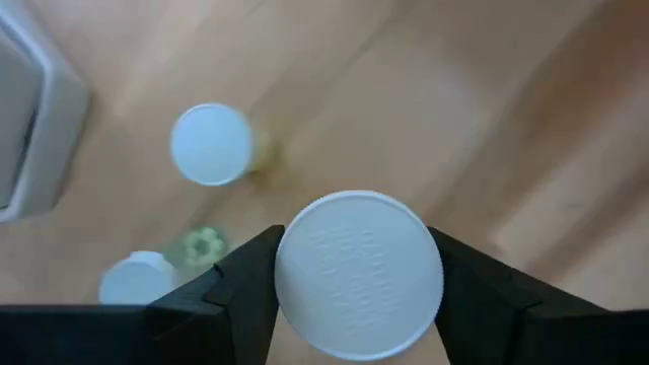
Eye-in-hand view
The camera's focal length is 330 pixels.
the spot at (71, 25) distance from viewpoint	16 centimeters
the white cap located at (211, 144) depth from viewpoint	11 centimeters
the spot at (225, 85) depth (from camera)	16 centimeters
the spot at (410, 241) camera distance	8 centimeters
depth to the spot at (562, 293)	6 centimeters
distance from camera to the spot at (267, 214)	17 centimeters
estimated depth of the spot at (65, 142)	15 centimeters
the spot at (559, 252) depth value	17 centimeters
